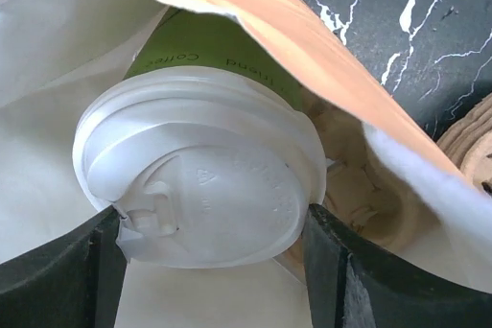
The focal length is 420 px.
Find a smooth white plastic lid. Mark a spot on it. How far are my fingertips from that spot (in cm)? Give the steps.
Where the fingertips would meet: at (215, 211), depth ≈ 14.9 cm
Smooth white plastic lid: at (199, 153), depth ≈ 12.7 cm
Forward = object depth - fingertip depth = 12.7 - 14.9 = -2.2 cm
Right of the fingertips ≈ -0.4 cm
Down from the fingertips ≈ -2.0 cm
Total distance = √(forward² + right² + down²) = √((-2.2)² + (-0.4)² + (-2.0)²) = 3.0 cm
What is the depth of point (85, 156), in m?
0.13
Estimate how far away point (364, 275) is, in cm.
8.1
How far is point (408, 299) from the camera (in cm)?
6.2
